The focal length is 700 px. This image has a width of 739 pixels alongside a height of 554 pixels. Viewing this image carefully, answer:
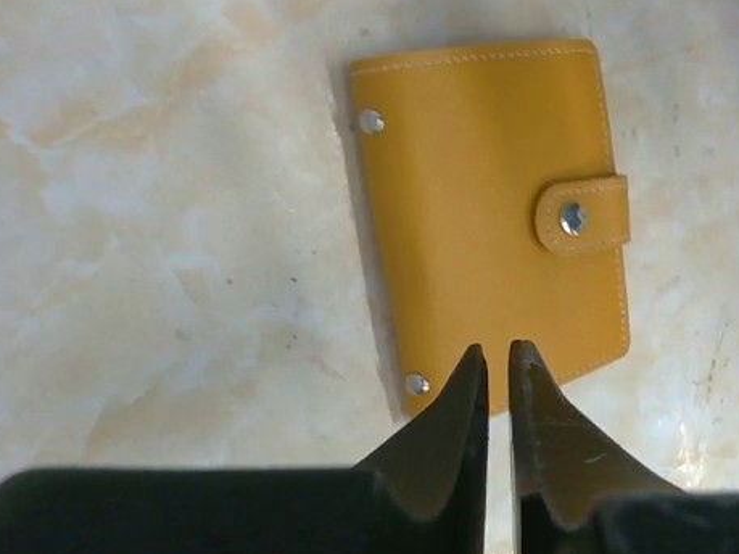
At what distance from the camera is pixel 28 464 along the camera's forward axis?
0.174 m

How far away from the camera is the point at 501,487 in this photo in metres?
0.082

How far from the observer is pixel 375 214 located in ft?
0.625

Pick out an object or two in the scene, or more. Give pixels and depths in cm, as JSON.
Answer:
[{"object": "wallet", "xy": [491, 211], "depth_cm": 19.3}]

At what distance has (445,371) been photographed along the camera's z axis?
19.6 cm

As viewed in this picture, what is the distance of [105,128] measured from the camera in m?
0.172

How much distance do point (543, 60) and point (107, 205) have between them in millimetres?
121

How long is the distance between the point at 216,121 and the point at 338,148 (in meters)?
0.031

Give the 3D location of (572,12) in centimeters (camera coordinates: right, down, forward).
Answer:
(6.5, -8.5, 21.4)

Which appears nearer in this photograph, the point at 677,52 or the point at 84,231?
the point at 84,231

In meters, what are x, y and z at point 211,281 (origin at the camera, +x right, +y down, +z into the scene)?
(-0.038, 0.001, 0.184)

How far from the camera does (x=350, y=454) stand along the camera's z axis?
0.666 ft

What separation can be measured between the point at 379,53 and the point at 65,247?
91 millimetres

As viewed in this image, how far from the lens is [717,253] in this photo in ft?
0.823

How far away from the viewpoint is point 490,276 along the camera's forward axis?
196mm

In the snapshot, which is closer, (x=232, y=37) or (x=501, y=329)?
(x=232, y=37)

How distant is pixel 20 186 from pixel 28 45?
0.099 feet

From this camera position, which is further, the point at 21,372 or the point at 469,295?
the point at 469,295
